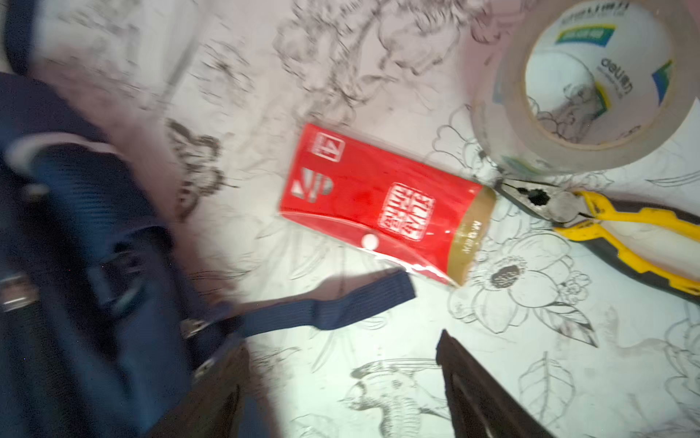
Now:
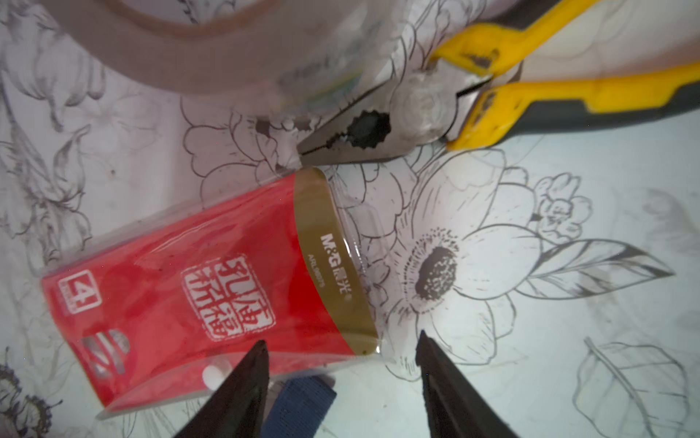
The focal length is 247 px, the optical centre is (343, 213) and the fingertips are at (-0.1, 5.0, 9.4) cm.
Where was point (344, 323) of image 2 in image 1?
[451, 266]
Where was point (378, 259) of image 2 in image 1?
[485, 250]
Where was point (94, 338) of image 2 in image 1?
[312, 173]
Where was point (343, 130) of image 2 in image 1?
[528, 189]
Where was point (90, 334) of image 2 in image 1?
[312, 170]
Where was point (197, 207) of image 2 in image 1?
[420, 159]
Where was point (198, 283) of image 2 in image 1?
[399, 193]
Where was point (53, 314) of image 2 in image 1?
[298, 144]
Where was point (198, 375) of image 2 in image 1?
[360, 234]
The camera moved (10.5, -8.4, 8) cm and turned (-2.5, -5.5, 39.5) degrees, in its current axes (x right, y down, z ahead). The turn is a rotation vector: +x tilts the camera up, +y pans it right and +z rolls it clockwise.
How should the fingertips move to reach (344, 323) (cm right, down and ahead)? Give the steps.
In image 1: (451, 266)
Lens distortion: small
Without the rotation = (451, 266) rotated by (2.5, 5.5, -39.5) degrees = (485, 165)
Parallax in y = 165 - 323 = -158 px
Pixels from centre = 165 - 213 = -48 px
Depth = (focal length × move down - pixels from centre × move ahead) / parallax = (247 × (-8.4) - (-48) × 8) / (-158) = (-2074.8 - (-384)) / (-158) = -1690.8 / (-158) = 10.7 cm
Right of the camera ≈ 0.1 cm
Down from the camera ≈ 4.5 cm
From the fingertips = (right, down, depth) - fingertips = (0.1, 4.5, 10.7) - (-0.1, 5.0, 9.4) = (0.2, -0.5, 1.3) cm
Would the fingertips close on that exact spot? maybe
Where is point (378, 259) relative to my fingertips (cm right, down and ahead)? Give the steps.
In image 1: (485, 250)
Lens distortion: small
Without the rotation = (485, 250) rotated by (2.5, 5.5, -39.5) degrees = (504, 129)
Parallax in y = 129 - 259 = -130 px
Pixels from centre = 129 - 213 = -84 px
Depth = (focal length × move down - pixels from centre × move ahead) / parallax = (247 × (-8.4) - (-84) × 8) / (-130) = (-2074.8 - (-672)) / (-130) = -1402.8 / (-130) = 10.8 cm
Right of the camera = (x - centre x) × depth / focal length = (378 - 343) × 10.8 / 247 = 1.5 cm
Down from the camera = (y - centre y) × depth / focal length = (259 - 213) × 10.8 / 247 = 2.0 cm
From the fingertips = (right, down, depth) - fingertips = (1.5, 2.0, 10.8) - (-0.1, 5.0, 9.4) = (1.6, -3.0, 1.4) cm
Would the fingertips close on that exact spot? no
